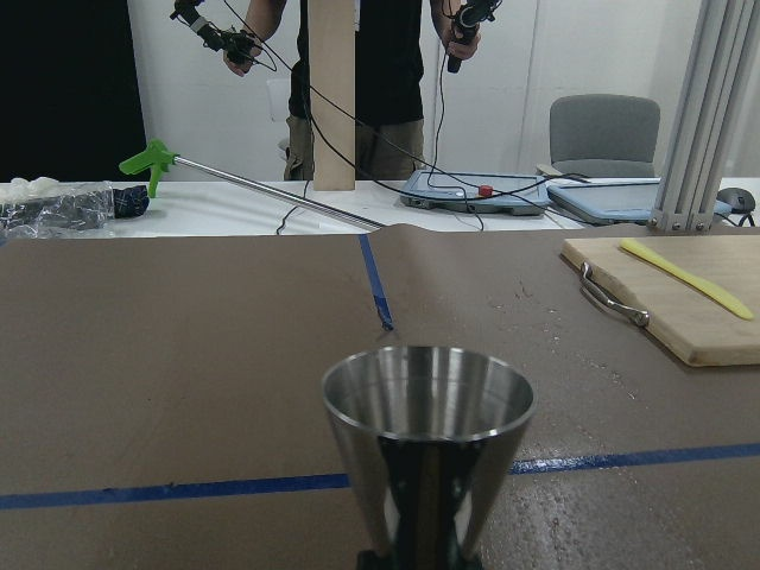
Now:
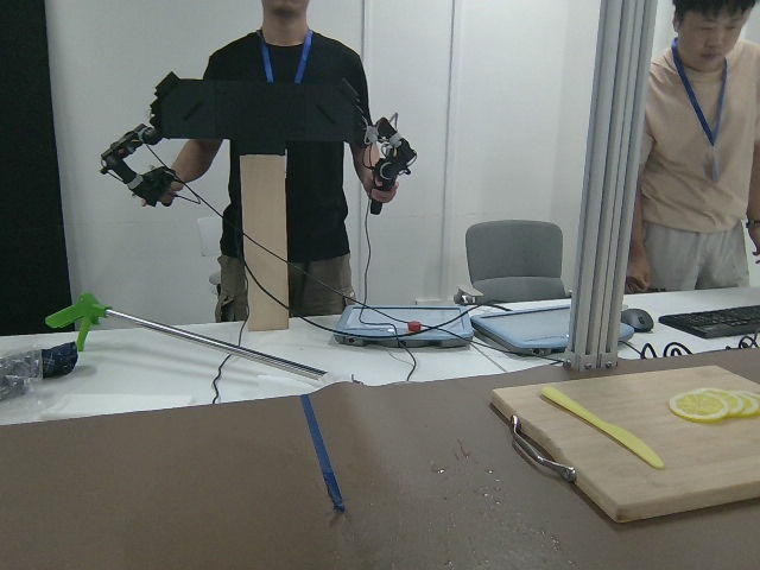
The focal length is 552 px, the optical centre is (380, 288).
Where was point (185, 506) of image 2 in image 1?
[236, 314]
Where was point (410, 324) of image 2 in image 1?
[481, 188]
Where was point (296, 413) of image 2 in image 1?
[352, 248]
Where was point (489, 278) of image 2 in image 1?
[572, 159]
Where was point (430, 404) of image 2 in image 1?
[494, 250]
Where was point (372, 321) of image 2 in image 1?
[441, 184]
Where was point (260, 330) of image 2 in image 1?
[326, 190]
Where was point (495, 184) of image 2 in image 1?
[590, 55]
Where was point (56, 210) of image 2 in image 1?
[131, 68]
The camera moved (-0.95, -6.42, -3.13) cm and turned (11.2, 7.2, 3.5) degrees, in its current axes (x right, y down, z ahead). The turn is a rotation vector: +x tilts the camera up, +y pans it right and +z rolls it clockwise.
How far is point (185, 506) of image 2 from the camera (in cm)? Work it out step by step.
Same point in image 1: (236, 314)
Lens distortion: small
With the camera's turn undone = (236, 314) rotated by (-11.2, -7.2, -3.5) degrees = (158, 440)
Disparity in y = 440 - 506 = -66 px
Pixels from centre = 440 - 288 = 152 px
Depth = (focal length * move down - pixels from centre * move ahead) / disparity = (552 * (-6.42) - 152 * (-3.13)) / (-66) = (-3543.84 - (-475.76)) / (-66) = -3068.08 / (-66) = 46.5 cm
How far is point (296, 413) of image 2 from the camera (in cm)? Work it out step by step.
Same point in image 1: (352, 248)
Lens distortion: small
With the camera's turn undone = (352, 248) rotated by (-11.2, -7.2, -3.5) degrees = (282, 361)
Disparity in y = 361 - 413 = -52 px
Pixels from centre = 361 - 288 = 73 px
Depth = (focal length * move down - pixels from centre * move ahead) / disparity = (552 * (-6.42) - 73 * (-3.13)) / (-52) = (-3543.84 - (-228.49)) / (-52) = -3315.35 / (-52) = 63.8 cm
